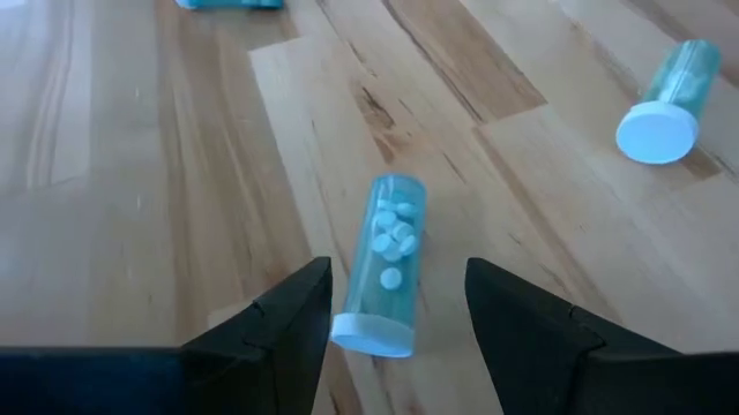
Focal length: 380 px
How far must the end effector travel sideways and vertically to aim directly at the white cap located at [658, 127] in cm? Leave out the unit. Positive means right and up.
[+10.5, +3.6]
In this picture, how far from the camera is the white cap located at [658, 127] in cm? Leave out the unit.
14.9
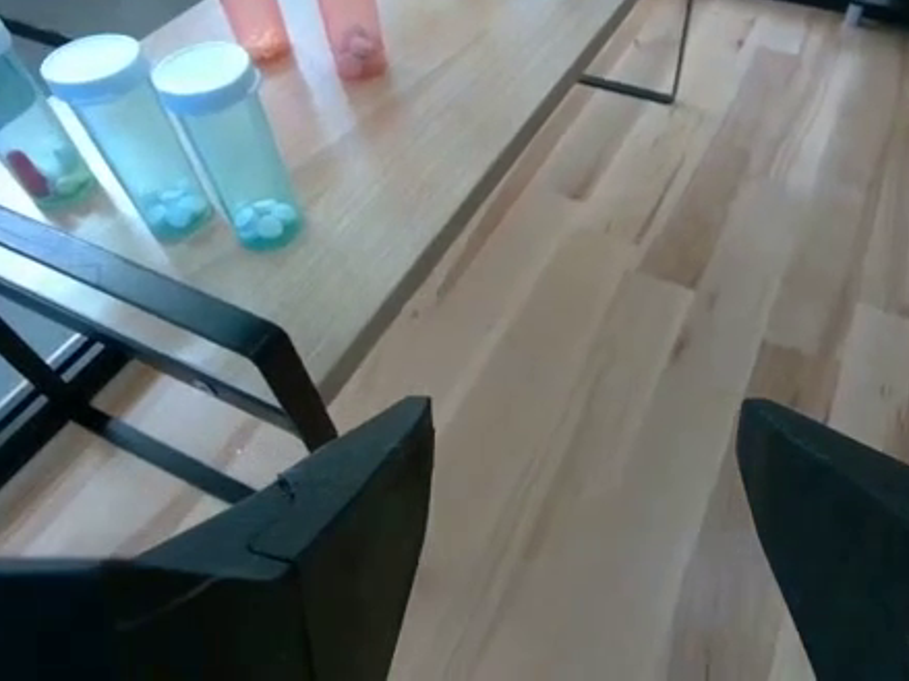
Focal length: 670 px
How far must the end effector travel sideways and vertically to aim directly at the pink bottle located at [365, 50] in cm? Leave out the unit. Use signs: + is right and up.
[-8.3, +6.3]
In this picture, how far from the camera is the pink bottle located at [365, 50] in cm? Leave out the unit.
27.8
